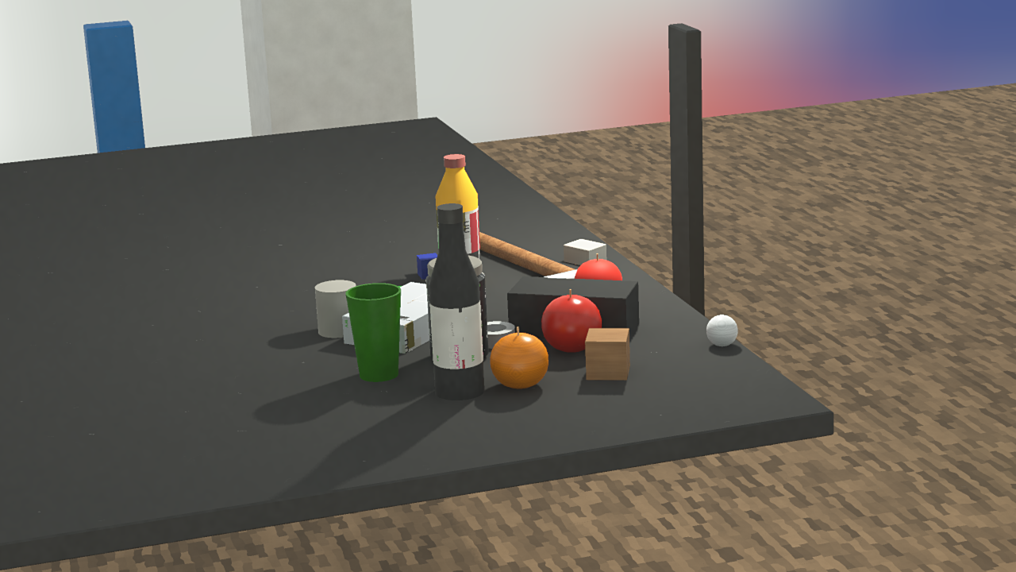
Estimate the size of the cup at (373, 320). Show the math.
True size ≈ 12.3 cm
Opposite edges: (373, 284), (373, 381)
Size in the image = 381 - 284 = 97 px
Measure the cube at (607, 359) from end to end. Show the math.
True size ≈ 6.3 cm
Opposite edges: (607, 328), (607, 379)
Size in the image = 379 - 328 = 51 px
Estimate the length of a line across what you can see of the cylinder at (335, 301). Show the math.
True size ≈ 7.5 cm
Opposite edges: (335, 280), (335, 337)
Size in the image = 337 - 280 = 57 px
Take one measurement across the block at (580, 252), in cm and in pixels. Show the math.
True size ≈ 6.2 cm
Opposite edges: (563, 252), (606, 252)
Size in the image = 606 - 563 = 43 px
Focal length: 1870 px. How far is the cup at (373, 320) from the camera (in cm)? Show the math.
Depth = focal length × true size / size in the image = 1870 × 12.3 / 97 = 237.1 cm
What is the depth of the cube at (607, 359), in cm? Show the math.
Depth = focal length × true size / size in the image = 1870 × 6.3 / 51 = 231.0 cm
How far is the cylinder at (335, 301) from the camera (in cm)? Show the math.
Depth = focal length × true size / size in the image = 1870 × 7.5 / 57 = 246.1 cm
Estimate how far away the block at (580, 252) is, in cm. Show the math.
Depth = focal length × true size / size in the image = 1870 × 6.2 / 43 = 269.6 cm
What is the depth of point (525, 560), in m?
3.672
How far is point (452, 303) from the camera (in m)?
2.194
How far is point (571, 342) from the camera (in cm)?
234.5
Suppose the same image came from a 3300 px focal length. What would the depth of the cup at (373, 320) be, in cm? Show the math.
Depth = focal length × true size / size in the image = 3300 × 12.3 / 97 = 418.5 cm
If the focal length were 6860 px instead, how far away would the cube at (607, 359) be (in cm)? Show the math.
Depth = focal length × true size / size in the image = 6860 × 6.3 / 51 = 847.4 cm
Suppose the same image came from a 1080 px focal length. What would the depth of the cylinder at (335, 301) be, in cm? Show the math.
Depth = focal length × true size / size in the image = 1080 × 7.5 / 57 = 142.1 cm
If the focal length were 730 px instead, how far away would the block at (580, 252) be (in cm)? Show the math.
Depth = focal length × true size / size in the image = 730 × 6.2 / 43 = 105.3 cm
